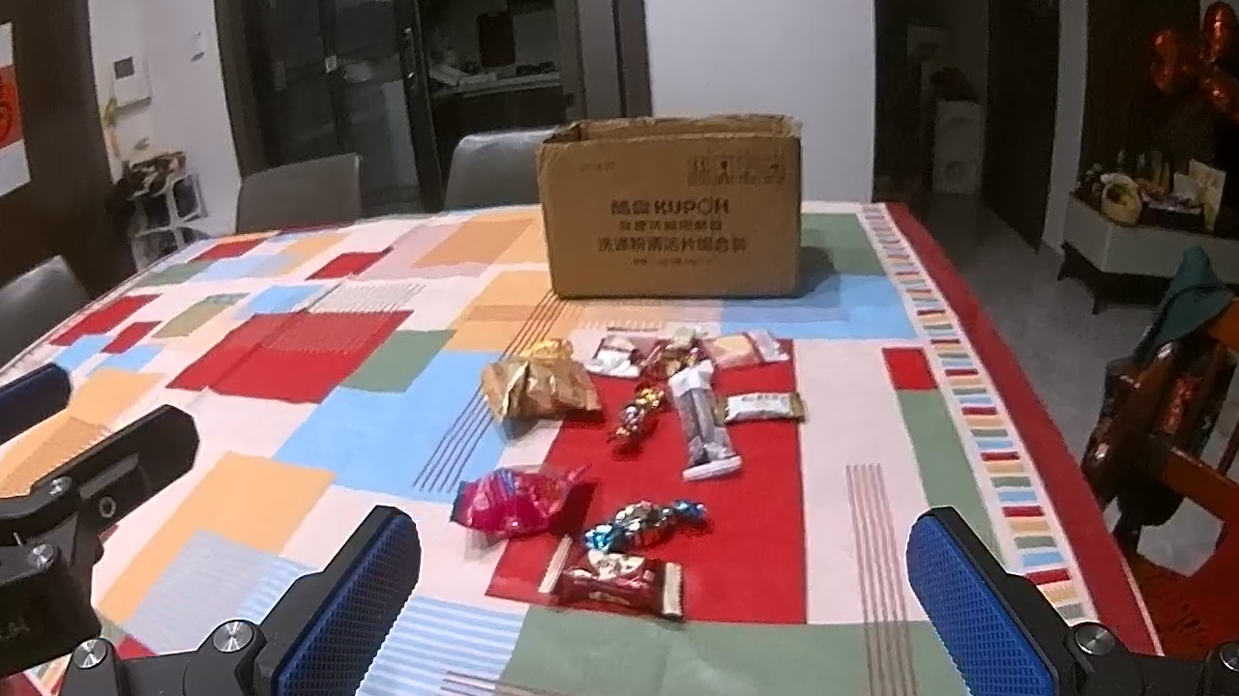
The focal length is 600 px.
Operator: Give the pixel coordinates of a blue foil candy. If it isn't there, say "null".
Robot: (646, 523)
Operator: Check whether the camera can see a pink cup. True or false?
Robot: false
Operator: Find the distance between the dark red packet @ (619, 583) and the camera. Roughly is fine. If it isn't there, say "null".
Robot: It's 256 mm away.
